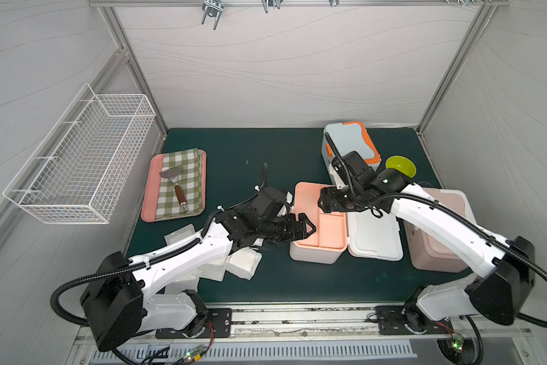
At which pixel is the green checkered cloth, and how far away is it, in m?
(190, 180), 1.050 m
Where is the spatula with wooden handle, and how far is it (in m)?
(176, 171), 1.082 m
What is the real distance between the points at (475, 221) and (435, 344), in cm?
35.3
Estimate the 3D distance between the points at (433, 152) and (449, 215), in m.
0.83
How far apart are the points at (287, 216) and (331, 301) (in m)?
0.32
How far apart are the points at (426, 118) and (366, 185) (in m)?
0.82
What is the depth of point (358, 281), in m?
0.82
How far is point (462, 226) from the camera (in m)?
0.47
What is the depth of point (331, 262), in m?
0.85
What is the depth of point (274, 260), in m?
0.86
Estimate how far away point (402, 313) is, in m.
0.75
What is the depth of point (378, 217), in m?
0.62
